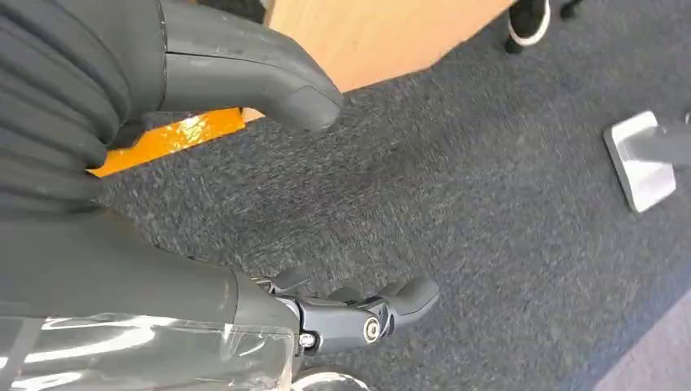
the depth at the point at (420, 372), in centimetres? about 92.0 centimetres
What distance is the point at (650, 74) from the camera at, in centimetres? about 140.8 centimetres
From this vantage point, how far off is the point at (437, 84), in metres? about 1.036 metres
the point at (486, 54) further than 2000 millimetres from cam no
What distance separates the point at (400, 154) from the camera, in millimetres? about 974 millimetres
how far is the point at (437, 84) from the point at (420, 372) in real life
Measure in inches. about 31.7 inches
